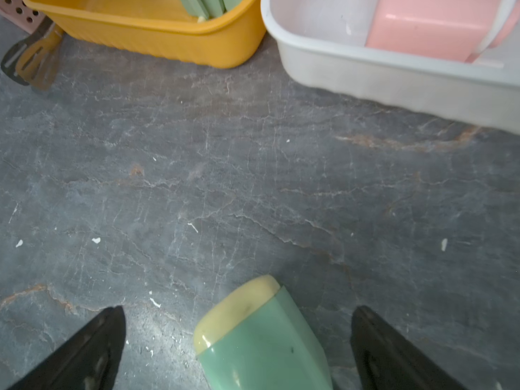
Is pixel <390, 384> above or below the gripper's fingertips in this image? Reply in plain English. Pixel <390, 384> appears below the gripper's fingertips in the image.
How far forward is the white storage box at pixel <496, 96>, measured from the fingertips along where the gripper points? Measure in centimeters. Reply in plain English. Measured along the approach axis, the fingertips are short of the white storage box at pixel <496, 96> by 9 cm.
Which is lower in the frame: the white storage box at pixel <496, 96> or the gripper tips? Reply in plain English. In the frame, the gripper tips appear lower than the white storage box at pixel <496, 96>.
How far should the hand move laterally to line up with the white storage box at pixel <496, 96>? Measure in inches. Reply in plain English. Compared with the fingertips, the white storage box at pixel <496, 96> sits off to the side by 6 in right.
